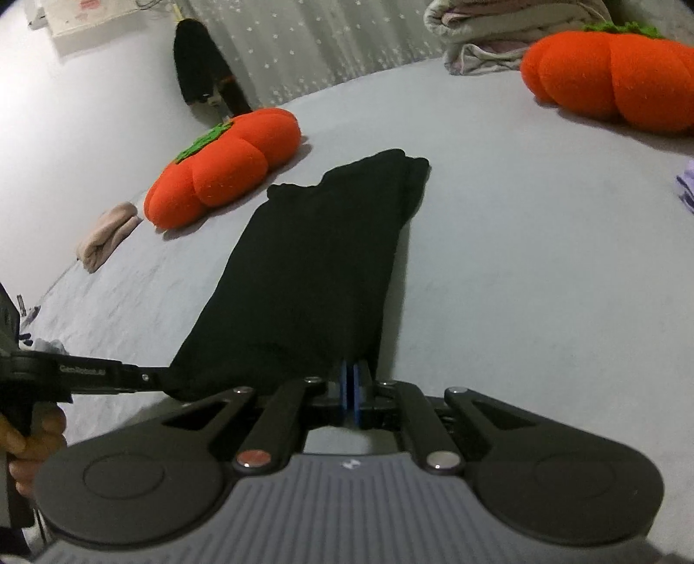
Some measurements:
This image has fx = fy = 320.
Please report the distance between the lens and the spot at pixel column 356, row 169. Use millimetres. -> about 341 mm
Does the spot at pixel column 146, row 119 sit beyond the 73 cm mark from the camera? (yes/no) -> yes
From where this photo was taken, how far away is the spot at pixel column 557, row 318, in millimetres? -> about 164 mm
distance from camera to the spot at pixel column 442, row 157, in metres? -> about 0.358 m
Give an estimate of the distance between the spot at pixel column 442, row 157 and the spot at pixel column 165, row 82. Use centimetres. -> about 258.6 cm
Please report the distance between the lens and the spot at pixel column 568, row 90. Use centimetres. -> about 28.0 cm
